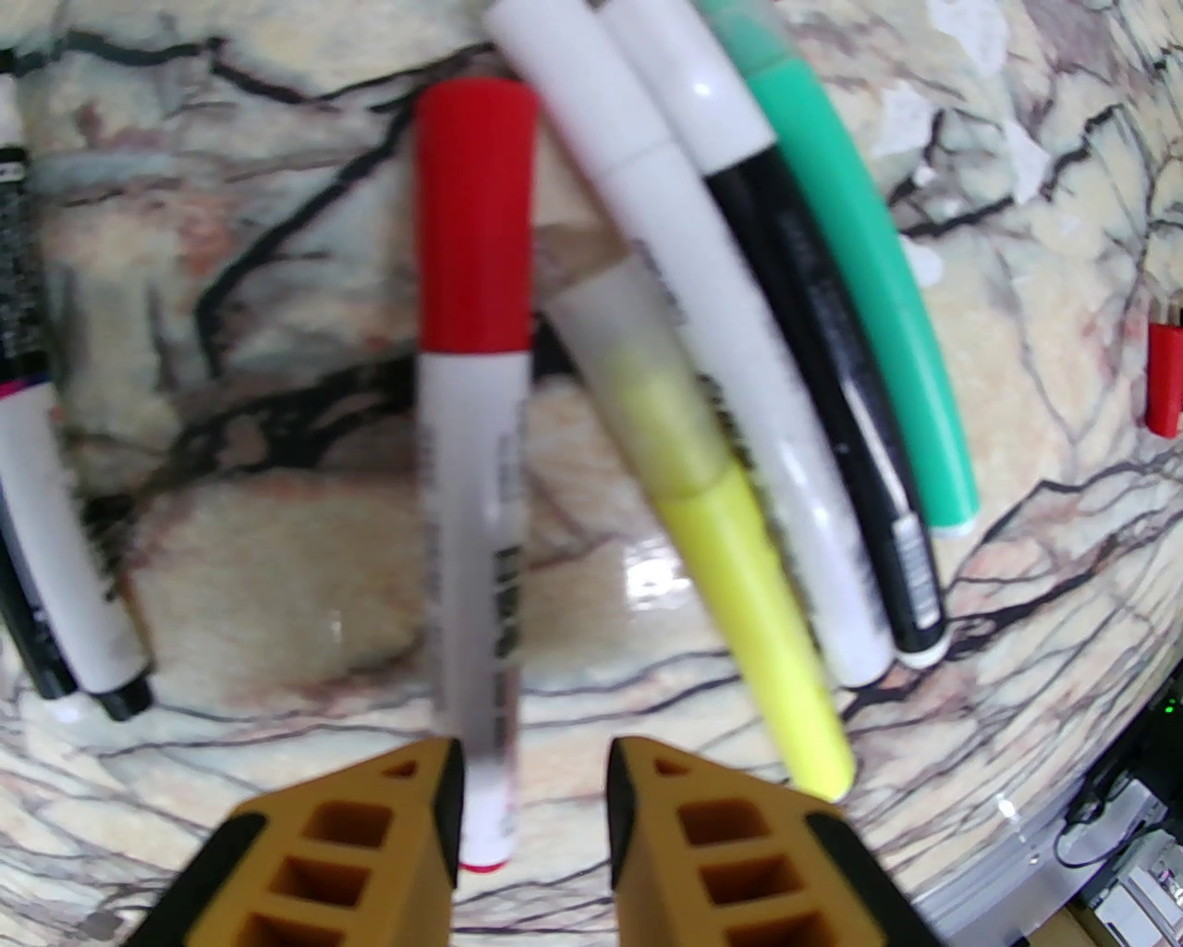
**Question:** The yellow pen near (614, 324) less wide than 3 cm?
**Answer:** Yes

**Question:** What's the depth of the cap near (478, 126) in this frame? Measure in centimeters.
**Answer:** 7.2 cm

